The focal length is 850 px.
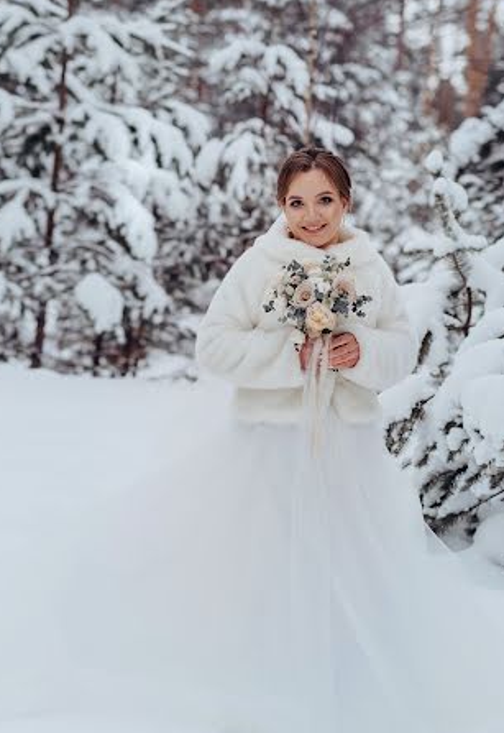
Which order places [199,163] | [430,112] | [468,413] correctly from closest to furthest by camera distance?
[468,413]
[199,163]
[430,112]

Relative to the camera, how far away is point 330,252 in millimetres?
2796

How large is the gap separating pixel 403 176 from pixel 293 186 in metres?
12.5

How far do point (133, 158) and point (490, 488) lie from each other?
20.1ft

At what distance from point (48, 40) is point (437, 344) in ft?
19.9

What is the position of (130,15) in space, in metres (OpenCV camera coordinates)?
(-2.50, -7.19, 17.19)

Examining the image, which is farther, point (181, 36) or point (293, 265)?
point (181, 36)

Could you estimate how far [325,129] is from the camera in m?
10.9

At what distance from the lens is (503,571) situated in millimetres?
4122

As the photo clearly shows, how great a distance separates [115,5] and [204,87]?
2.44m

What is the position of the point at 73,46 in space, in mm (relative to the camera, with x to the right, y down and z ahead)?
(-1811, -3229, 8507)

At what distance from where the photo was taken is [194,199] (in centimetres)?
1004

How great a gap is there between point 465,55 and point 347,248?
12.2 m

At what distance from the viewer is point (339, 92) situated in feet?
42.5

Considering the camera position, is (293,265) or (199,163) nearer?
(293,265)

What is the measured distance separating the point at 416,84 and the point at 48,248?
16271 millimetres

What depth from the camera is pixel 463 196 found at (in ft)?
14.1

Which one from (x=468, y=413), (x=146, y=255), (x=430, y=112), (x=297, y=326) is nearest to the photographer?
(x=297, y=326)

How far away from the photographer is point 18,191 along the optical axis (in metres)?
8.69

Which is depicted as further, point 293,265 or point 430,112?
point 430,112

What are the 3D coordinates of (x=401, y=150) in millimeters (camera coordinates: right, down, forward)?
(3166, -4574, 17762)

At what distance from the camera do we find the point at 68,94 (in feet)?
30.5

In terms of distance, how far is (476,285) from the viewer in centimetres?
431
